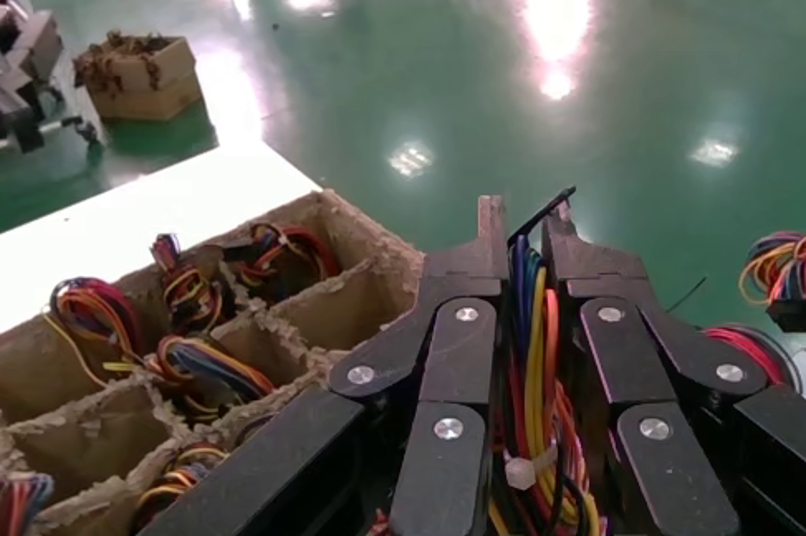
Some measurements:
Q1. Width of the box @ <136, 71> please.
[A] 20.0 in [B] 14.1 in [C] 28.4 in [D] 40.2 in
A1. [B] 14.1 in

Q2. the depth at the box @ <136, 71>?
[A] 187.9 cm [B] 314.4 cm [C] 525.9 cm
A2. [B] 314.4 cm

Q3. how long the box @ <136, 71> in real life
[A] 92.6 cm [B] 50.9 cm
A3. [B] 50.9 cm

